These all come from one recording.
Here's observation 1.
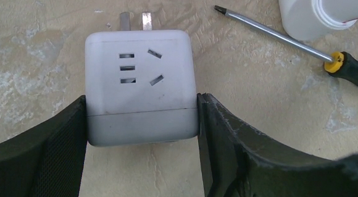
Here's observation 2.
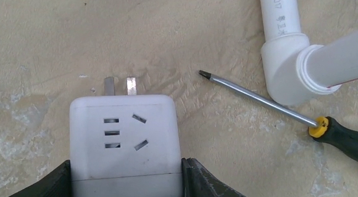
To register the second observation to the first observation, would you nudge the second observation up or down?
up
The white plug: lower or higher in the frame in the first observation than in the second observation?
higher
